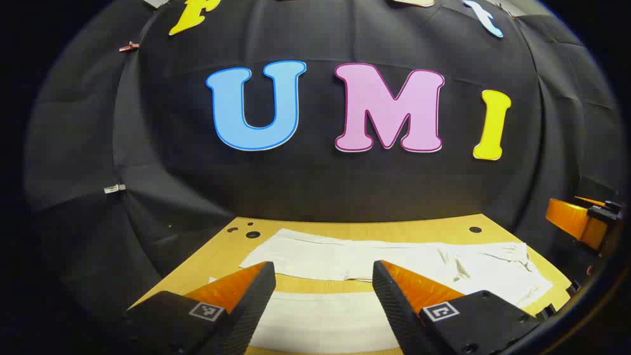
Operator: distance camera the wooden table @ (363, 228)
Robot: ~27.2 inches
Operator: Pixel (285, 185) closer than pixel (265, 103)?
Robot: no
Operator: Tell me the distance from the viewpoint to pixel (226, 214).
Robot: ~31.8 inches
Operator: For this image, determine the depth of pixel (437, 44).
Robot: ~15.7 inches
